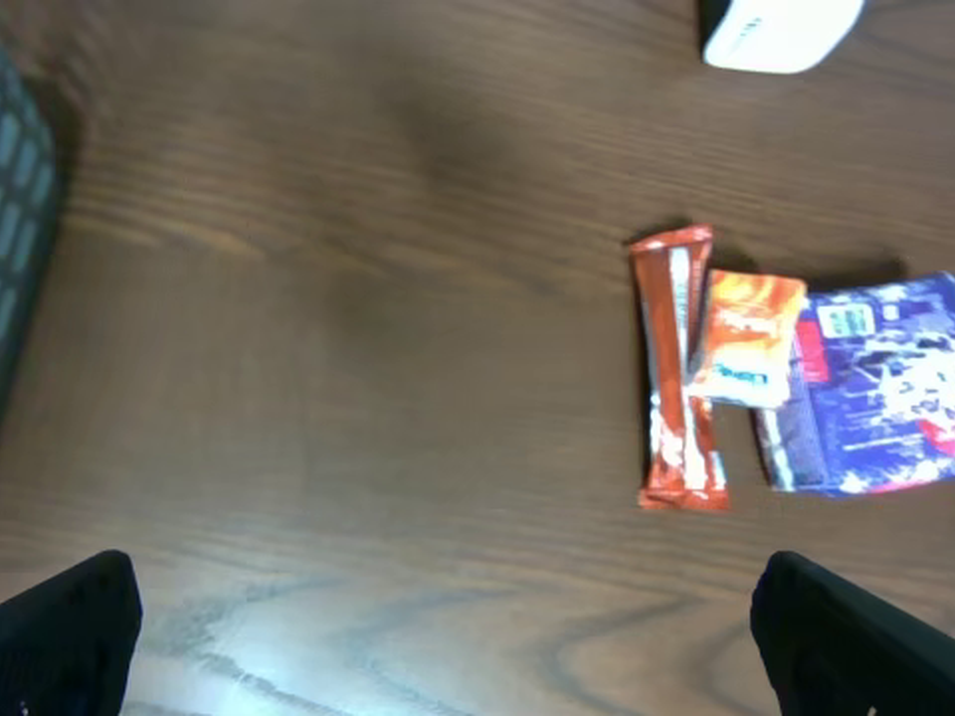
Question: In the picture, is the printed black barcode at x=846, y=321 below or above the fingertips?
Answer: Above

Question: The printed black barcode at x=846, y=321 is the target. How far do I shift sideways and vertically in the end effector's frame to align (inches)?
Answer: Right 9.3 inches; down 2.9 inches

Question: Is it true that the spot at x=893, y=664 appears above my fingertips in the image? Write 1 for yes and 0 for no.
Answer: 0

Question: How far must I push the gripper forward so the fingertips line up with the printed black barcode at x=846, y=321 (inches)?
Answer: 10.9 inches

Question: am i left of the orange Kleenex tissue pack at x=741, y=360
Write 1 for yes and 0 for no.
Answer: 1

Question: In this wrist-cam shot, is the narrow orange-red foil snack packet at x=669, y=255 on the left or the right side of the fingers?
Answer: Right

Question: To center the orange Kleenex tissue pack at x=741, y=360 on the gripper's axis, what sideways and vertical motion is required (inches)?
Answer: Right 6.5 inches; down 3.4 inches

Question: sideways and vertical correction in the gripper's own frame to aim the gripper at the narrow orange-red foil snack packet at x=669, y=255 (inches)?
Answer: Right 5.6 inches; down 1.9 inches

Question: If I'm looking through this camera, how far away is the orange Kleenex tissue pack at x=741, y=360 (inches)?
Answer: 14.1 inches

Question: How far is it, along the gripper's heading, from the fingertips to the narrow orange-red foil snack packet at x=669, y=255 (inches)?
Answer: 12.7 inches

